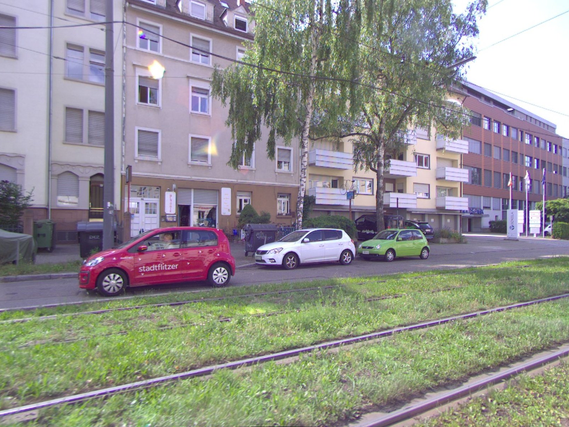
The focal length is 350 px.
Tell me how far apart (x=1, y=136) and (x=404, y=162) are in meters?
28.7

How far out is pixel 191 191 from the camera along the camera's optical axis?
23.0 metres

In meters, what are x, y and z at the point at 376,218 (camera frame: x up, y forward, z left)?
(-0.24, 18.97, -4.94)

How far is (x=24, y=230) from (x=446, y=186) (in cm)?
3742

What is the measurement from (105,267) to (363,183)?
1024 inches

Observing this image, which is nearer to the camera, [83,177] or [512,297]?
[512,297]

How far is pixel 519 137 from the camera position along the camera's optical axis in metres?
67.6

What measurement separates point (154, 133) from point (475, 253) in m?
19.6

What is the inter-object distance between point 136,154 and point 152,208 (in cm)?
418

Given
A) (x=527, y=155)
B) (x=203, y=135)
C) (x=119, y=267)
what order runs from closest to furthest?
1. (x=119, y=267)
2. (x=203, y=135)
3. (x=527, y=155)

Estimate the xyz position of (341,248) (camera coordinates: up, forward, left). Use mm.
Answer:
(-1352, 14111, -2298)

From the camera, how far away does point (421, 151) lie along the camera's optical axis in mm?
34766

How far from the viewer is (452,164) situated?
35.4 m

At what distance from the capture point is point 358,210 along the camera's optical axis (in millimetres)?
30774

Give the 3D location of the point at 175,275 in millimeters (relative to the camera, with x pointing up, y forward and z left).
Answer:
(-1377, 8067, 2516)

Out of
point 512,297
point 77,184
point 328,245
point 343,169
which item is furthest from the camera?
point 343,169

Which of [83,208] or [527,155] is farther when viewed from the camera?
[527,155]

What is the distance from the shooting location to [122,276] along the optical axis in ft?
25.1

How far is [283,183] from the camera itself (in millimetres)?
26477

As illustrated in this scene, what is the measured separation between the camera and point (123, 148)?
20720mm

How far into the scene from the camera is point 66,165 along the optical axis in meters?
19.2

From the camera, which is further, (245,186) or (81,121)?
(245,186)

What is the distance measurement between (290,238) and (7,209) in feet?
36.0
